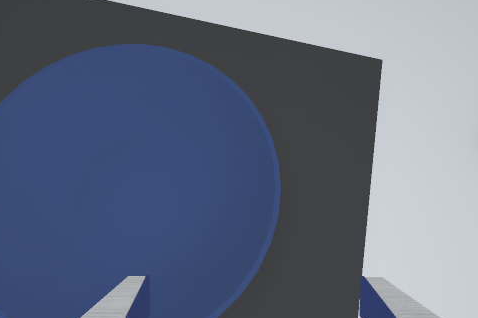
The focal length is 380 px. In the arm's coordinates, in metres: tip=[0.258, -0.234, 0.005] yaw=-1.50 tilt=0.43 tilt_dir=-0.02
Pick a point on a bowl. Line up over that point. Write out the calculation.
Bowl: pixel (118, 193)
Going straight down, the gripper lands at: (240, 287)
Offset right in the picture ≈ -0.077 m
Offset up in the picture ≈ 0.056 m
Picture right, in the arm's axes = (cos(yaw), sin(yaw)) = (cos(-1.50), sin(-1.50)) = (0.071, -0.997)
Picture up, in the arm's axes = (-sin(yaw), cos(yaw)) = (0.997, 0.071)
Move = offset right × picture right + offset up × picture up = -0.077 × (0.071, -0.997) + 0.056 × (0.997, 0.071) = (0.050, 0.081) m
New position = tip + move = (0.258, -0.234) + (0.050, 0.081) = (0.308, -0.153) m
Length of the move = √(0.050² + 0.081²) = 0.095 m
Lined up already (within 0.02 m)? 0.095 ≥ 0.02, so no
